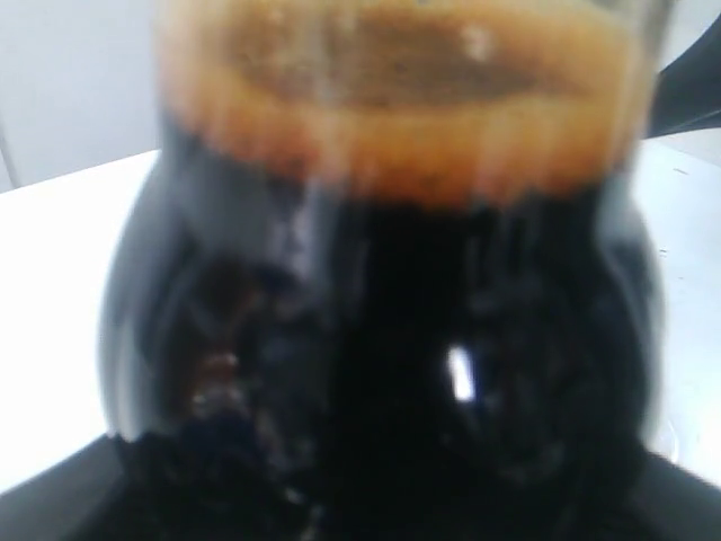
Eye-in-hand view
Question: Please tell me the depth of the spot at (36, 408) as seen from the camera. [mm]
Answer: about 311 millimeters

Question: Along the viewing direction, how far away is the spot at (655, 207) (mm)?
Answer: about 523 millimeters

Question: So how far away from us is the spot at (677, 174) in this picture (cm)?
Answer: about 58.2 centimeters

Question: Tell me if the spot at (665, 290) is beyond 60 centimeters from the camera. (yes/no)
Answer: no

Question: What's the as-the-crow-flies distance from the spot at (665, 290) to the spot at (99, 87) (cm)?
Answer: about 80.8 centimeters

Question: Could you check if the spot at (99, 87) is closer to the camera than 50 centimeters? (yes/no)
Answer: no

